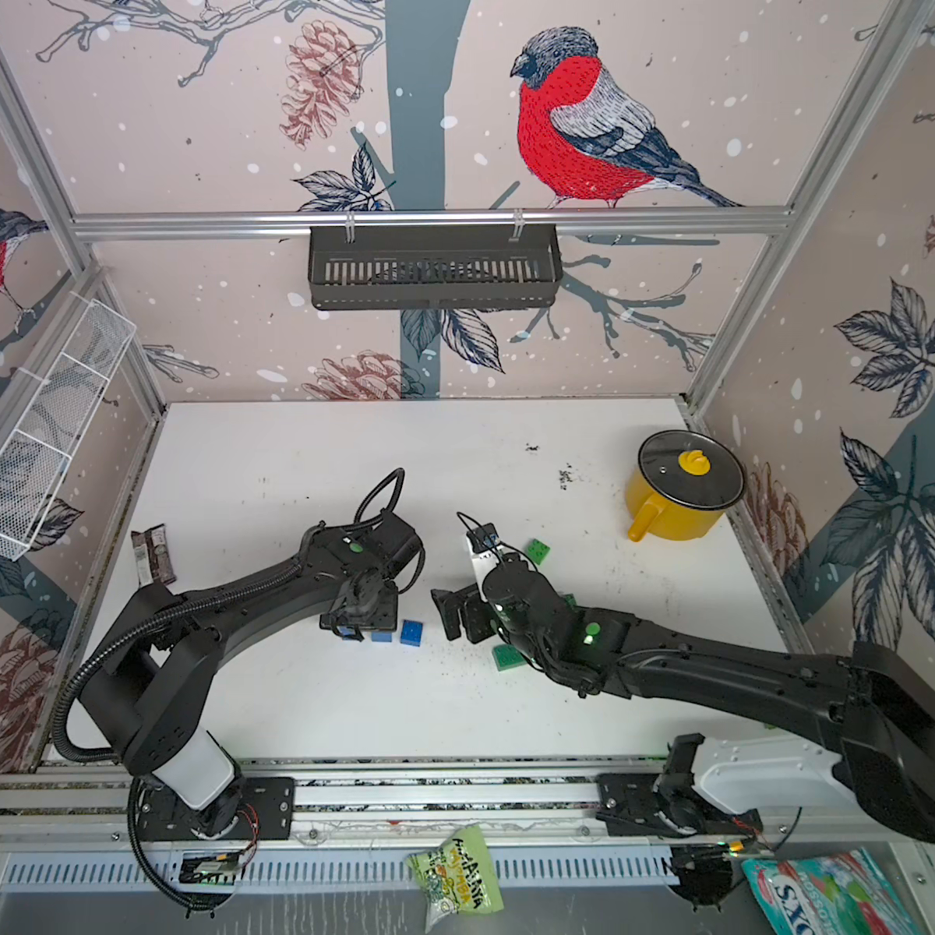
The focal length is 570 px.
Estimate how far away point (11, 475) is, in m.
0.823
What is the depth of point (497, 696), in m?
0.847
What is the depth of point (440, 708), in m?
0.835
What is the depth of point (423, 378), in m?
1.238
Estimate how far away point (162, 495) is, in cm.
108.5
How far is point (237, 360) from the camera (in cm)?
118.4
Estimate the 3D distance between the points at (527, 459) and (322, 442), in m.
0.419
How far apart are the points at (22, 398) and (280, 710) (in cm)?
57.0
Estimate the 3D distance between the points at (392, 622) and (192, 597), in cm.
35.1
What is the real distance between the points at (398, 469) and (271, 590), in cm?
30.3
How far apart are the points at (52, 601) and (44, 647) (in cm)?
7.0
